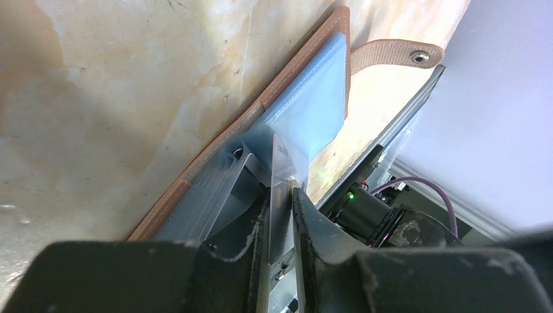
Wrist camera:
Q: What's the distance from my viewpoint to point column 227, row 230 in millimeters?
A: 89mm.
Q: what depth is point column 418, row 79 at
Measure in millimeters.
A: 384mm.
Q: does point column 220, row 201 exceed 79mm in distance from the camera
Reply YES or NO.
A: YES.
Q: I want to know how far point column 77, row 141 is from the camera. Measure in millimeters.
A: 70mm.
